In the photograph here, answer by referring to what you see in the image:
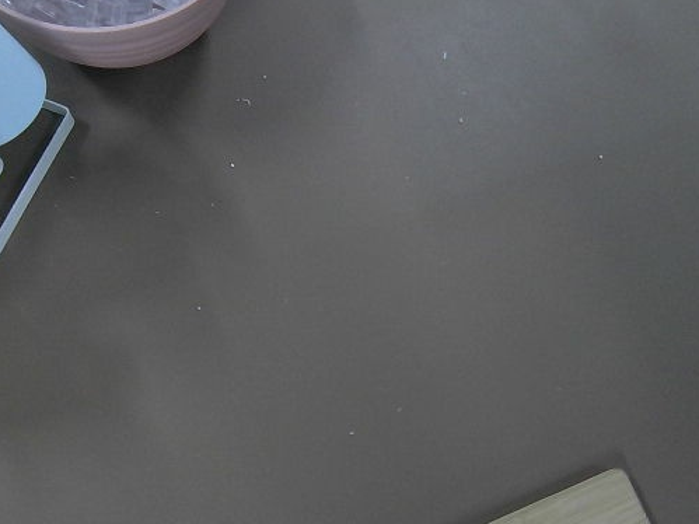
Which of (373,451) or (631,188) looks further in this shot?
(631,188)

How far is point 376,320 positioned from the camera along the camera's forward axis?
46.1 centimetres

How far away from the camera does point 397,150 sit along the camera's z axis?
1.664ft

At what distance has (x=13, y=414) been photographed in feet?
1.35

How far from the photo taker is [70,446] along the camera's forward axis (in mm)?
409

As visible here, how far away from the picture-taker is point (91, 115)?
1.597 feet

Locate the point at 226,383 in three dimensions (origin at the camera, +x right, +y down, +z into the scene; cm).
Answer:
(-8.3, 8.2, 43.4)

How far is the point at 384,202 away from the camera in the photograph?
0.49 metres

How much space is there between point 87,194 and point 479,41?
0.34m

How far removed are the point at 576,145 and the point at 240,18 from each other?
0.943 feet

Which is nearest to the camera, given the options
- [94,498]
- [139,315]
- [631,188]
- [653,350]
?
[94,498]

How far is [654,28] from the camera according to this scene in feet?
1.89

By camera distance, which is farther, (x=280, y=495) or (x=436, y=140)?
(x=436, y=140)

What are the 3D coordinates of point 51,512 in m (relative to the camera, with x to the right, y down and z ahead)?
(-0.186, 0.156, 0.395)

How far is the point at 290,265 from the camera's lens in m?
0.47

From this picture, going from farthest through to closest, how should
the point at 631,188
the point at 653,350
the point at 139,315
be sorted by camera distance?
the point at 631,188, the point at 653,350, the point at 139,315

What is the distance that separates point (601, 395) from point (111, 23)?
43.9cm

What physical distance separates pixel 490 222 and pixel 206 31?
0.27 m

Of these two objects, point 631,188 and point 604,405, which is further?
point 631,188

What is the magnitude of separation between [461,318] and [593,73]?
0.25 m

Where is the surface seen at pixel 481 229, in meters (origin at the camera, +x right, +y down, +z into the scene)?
(0.098, -0.025, 0.494)

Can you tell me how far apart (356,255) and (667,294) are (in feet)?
0.77

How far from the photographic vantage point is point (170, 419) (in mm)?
422
